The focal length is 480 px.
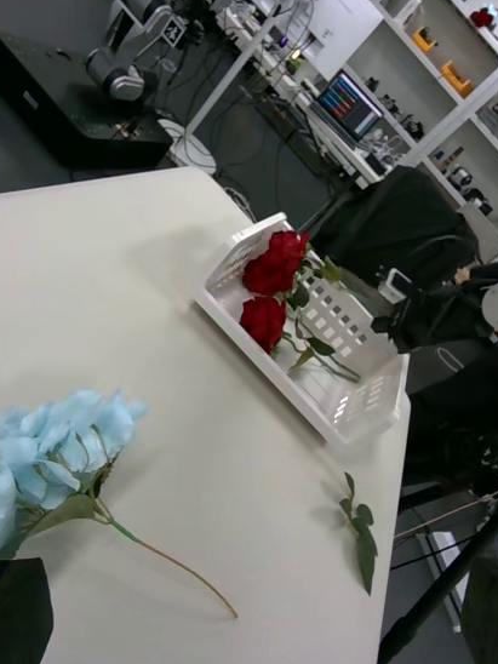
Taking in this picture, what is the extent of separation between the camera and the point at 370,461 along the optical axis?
80.2 cm

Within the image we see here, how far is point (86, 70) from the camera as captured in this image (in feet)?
7.70

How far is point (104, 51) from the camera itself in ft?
7.12

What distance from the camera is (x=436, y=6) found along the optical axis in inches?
151.88

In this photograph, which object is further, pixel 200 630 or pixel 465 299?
pixel 465 299

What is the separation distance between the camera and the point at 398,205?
1.91 metres

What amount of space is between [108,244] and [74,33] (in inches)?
115.41

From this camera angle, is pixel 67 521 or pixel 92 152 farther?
pixel 92 152

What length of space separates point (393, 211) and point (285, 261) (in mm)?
1279

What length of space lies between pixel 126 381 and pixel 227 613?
0.873 feet

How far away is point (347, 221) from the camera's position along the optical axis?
1.80m

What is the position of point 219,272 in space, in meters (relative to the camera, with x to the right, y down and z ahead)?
(-0.044, -0.093, 0.736)

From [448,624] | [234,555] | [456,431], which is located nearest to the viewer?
[234,555]

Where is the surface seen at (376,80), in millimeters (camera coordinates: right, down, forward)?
(1129, -2235, 4186)

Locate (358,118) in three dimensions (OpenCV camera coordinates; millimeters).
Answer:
(594, -1167, 2577)

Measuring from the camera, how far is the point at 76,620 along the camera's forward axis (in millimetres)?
369

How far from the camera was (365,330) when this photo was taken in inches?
35.34

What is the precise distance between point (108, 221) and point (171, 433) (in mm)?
349

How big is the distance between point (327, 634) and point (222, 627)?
0.15 metres

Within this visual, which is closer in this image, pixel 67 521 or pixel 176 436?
pixel 67 521

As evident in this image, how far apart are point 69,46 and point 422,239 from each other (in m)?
2.30

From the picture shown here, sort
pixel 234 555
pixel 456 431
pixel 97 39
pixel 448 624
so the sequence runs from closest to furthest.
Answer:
1. pixel 234 555
2. pixel 456 431
3. pixel 448 624
4. pixel 97 39

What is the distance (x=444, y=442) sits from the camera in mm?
1158
